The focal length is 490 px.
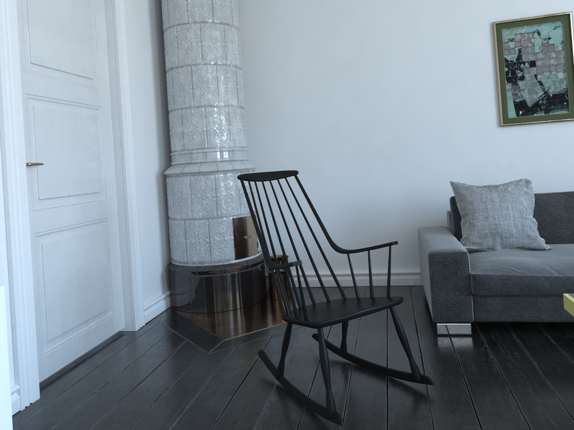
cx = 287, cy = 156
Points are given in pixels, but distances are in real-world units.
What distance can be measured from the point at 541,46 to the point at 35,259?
3.72 meters

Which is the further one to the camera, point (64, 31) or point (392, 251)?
point (392, 251)

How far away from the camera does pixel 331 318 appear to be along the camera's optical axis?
204cm

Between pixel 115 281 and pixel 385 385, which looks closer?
pixel 385 385

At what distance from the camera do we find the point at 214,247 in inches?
142

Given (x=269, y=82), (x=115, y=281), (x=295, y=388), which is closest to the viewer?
(x=295, y=388)

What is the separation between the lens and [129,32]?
11.5 ft

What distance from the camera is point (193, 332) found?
3169 mm

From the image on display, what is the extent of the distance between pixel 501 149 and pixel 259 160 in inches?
76.2

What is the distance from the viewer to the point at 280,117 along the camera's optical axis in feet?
13.7

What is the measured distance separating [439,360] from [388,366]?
0.26 metres

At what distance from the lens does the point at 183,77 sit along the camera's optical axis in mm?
3688

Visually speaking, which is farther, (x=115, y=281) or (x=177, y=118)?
(x=177, y=118)

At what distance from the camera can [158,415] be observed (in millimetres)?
2121

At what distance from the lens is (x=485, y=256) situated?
303 cm

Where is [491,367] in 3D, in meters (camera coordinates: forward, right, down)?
(2.36, 0.98, 1.01)

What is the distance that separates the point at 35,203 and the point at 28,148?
0.29 metres

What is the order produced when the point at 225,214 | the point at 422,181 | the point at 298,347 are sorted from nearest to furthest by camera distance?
the point at 298,347 → the point at 225,214 → the point at 422,181

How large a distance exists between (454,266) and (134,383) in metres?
1.81

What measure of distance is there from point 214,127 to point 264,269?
3.97 feet

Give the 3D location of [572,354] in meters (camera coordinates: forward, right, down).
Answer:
(2.44, 1.41, 0.98)

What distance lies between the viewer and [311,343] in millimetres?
2840

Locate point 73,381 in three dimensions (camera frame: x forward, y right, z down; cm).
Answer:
(254, -110, 116)
